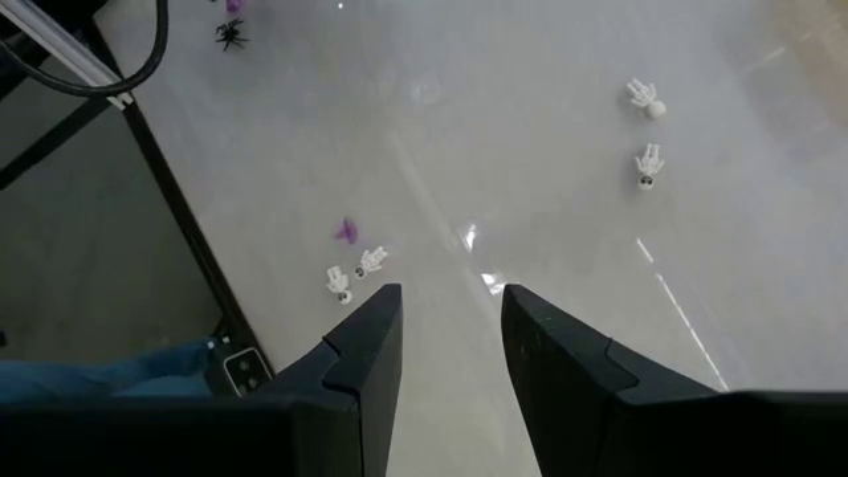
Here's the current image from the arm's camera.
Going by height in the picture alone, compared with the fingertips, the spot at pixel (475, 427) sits lower.
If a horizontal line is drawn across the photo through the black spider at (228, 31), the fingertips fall below it.
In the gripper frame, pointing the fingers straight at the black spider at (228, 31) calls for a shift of 20 cm to the left and 10 cm up.
